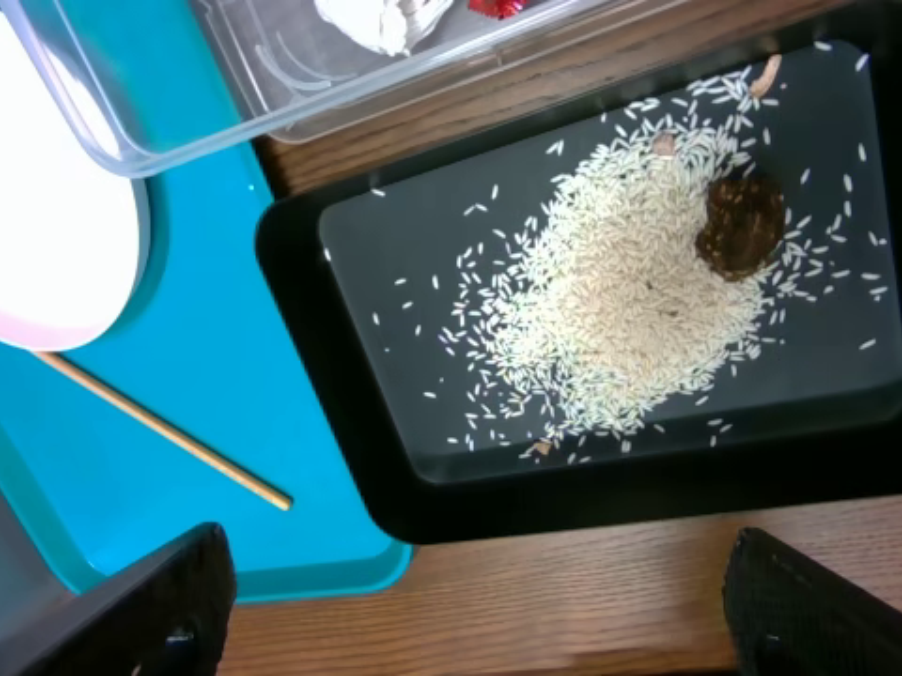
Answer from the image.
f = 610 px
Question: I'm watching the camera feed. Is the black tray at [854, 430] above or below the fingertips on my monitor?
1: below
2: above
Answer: 2: above

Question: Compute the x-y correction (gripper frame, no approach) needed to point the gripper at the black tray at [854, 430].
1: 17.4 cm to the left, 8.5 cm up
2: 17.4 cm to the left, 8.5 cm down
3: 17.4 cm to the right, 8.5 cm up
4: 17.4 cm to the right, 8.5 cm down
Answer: 4: 17.4 cm to the right, 8.5 cm down

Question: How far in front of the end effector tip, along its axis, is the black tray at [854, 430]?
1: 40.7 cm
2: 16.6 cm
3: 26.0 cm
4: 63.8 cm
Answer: 2: 16.6 cm

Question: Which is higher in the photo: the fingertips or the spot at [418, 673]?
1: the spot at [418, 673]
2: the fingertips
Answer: 2: the fingertips

